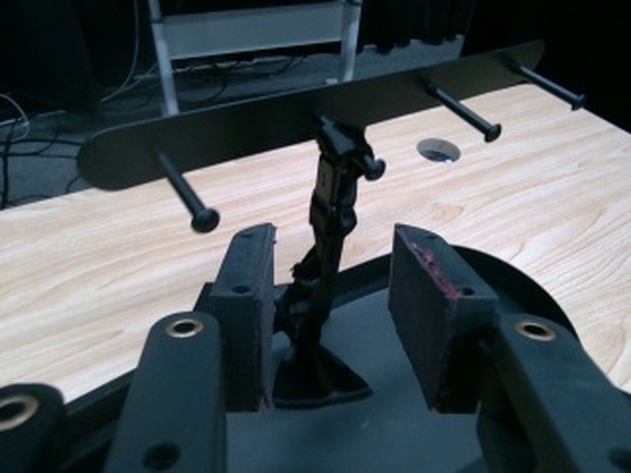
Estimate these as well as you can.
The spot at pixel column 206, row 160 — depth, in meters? 0.158 meters
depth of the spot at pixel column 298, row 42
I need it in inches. 64.8 inches
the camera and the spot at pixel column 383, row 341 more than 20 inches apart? no
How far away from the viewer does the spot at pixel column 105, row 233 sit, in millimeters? 369 millimeters
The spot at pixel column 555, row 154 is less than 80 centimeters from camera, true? yes
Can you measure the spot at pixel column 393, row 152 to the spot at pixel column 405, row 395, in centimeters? 28.6 centimeters
